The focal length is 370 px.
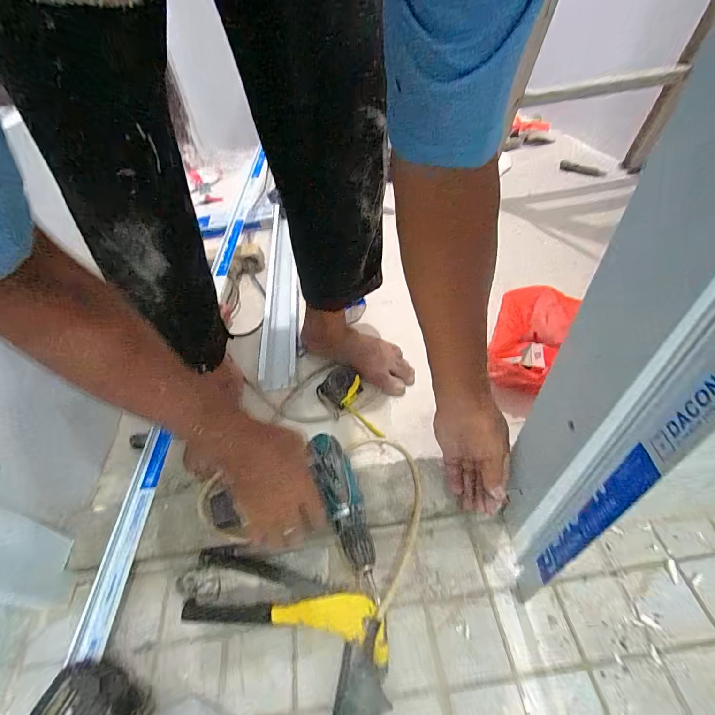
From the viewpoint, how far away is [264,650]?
44.6 centimetres

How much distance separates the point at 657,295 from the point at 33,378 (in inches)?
29.82

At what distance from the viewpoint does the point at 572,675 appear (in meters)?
0.414

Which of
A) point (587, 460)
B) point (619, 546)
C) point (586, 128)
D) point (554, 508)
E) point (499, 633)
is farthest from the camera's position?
point (586, 128)

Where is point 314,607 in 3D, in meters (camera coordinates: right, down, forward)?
(-0.053, 0.303, 0.446)

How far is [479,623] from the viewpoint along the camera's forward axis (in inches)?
17.70

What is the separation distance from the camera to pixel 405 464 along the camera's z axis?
1.833ft

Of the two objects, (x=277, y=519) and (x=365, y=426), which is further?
(x=365, y=426)

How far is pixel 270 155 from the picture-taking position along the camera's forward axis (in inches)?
22.19

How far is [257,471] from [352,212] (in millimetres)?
391

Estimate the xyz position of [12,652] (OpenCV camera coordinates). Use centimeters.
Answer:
(-41.6, 35.6, 44.3)

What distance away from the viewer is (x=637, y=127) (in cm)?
118.0

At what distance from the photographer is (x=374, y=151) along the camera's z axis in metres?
0.490

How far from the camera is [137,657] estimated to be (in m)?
0.444

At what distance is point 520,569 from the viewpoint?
47.8cm

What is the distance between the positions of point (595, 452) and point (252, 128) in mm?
1680

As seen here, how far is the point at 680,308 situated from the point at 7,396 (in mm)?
733

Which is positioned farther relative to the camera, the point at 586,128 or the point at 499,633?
the point at 586,128

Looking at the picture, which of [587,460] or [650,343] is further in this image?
[587,460]

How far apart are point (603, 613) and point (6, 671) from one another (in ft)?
2.346

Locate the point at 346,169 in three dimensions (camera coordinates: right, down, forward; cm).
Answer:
(-1.5, -26.1, 51.0)

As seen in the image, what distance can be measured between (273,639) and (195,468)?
29.0 cm

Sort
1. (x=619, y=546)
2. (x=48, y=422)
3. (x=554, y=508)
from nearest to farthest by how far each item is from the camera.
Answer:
(x=554, y=508) < (x=619, y=546) < (x=48, y=422)
